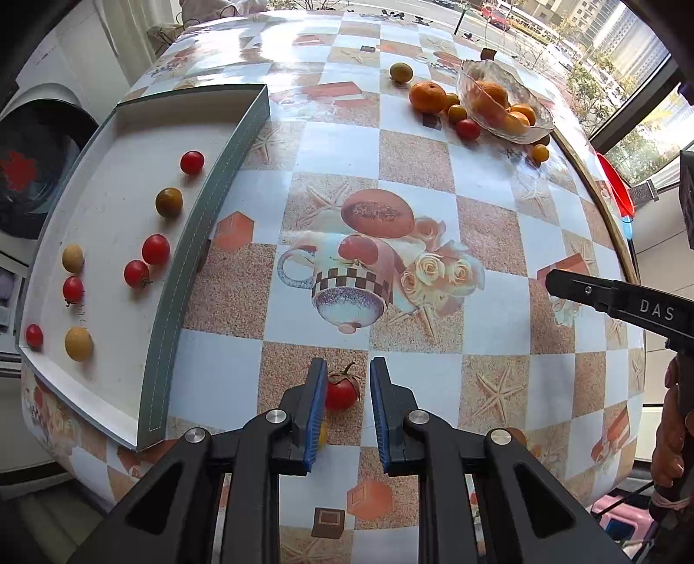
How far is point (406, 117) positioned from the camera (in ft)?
0.710

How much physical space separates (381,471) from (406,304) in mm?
112

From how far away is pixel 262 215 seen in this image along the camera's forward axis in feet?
0.584

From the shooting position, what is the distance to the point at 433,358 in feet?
0.546

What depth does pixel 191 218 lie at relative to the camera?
5.35 inches

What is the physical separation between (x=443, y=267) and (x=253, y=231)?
0.447 ft

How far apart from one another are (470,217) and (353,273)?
0.110 m

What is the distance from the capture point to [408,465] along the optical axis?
0.204 ft

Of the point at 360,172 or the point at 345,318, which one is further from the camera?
the point at 360,172

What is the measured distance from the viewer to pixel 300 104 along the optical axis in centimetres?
20.9

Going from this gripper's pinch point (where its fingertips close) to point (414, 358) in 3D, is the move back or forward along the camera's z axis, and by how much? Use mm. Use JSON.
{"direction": "forward", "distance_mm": 35}

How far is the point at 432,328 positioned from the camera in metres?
0.171

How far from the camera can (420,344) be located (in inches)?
6.60

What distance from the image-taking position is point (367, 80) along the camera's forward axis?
0.746 feet

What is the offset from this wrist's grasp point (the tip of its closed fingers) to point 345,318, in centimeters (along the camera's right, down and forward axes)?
(-0.3, -2.1, 3.7)

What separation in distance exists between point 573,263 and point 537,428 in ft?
0.539

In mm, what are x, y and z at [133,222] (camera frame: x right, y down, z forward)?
(-178, -61, 162)

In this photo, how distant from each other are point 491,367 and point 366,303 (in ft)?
0.335

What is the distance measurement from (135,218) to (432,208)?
0.802ft

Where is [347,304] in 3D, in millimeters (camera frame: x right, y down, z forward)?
(-1, 5, 169)

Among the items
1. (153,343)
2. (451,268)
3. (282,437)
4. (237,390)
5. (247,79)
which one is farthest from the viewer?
(247,79)

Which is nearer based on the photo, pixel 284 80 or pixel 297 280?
pixel 297 280

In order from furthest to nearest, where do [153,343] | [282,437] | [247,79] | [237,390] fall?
[247,79]
[237,390]
[153,343]
[282,437]

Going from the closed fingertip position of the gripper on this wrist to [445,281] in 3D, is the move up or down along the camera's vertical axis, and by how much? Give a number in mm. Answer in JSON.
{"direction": "up", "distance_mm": 45}

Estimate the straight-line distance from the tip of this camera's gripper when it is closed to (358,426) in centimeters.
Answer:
5.1

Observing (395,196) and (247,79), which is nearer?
(395,196)

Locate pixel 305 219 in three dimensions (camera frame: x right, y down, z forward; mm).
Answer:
(-31, -53, 180)
